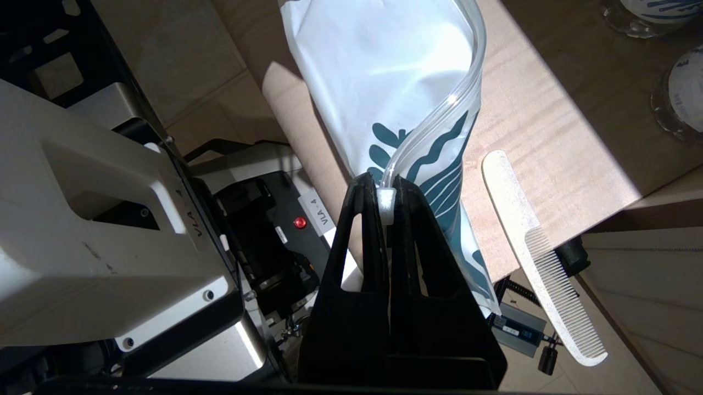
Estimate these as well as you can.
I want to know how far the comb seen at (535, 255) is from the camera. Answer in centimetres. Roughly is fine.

roughly 26 centimeters

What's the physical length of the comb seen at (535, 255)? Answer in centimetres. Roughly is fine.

roughly 17 centimeters

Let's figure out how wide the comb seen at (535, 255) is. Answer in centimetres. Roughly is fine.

roughly 3 centimeters

